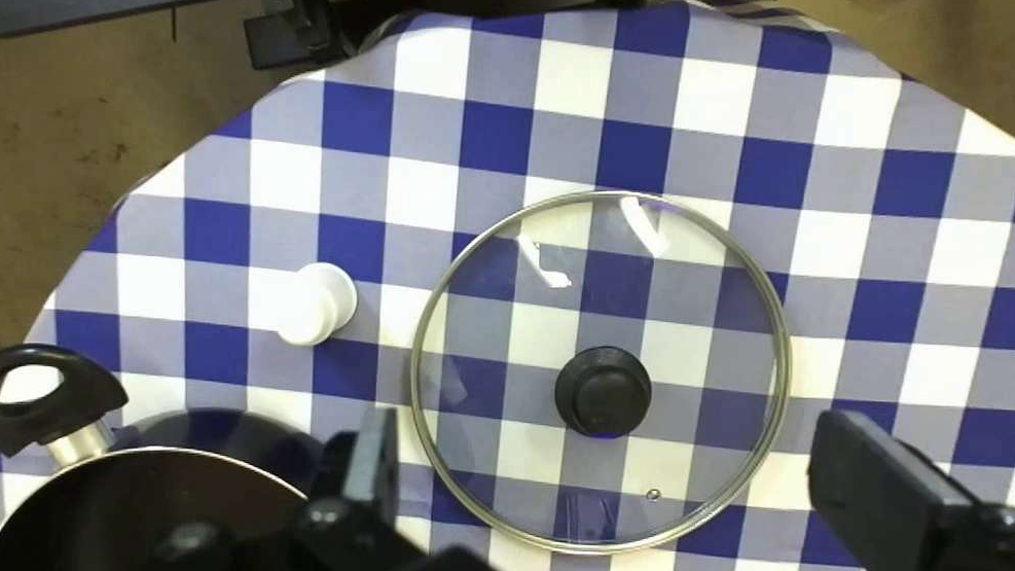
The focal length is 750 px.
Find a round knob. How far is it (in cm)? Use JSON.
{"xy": [603, 384], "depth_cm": 45.6}
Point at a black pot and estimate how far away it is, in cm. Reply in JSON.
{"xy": [209, 487], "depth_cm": 53.5}
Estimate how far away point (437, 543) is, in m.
0.543
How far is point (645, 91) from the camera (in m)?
0.462
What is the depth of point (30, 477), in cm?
54.2
